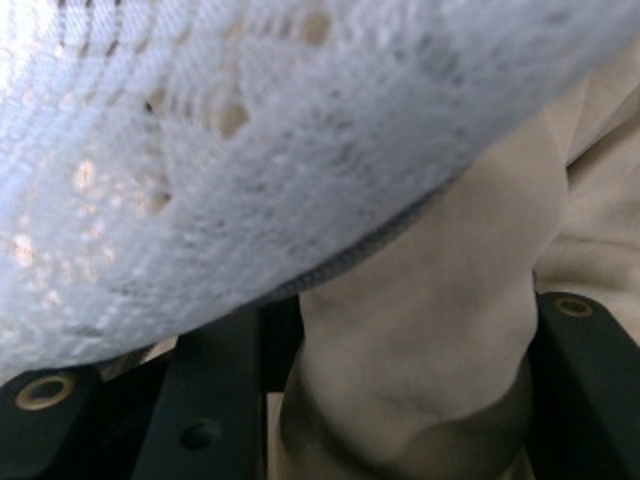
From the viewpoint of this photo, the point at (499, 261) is 0.059 m away.
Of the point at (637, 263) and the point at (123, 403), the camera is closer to the point at (123, 403).
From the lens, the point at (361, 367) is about 0.064 m away.
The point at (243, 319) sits 0.075 m from the camera.
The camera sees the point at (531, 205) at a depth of 0.059 m.
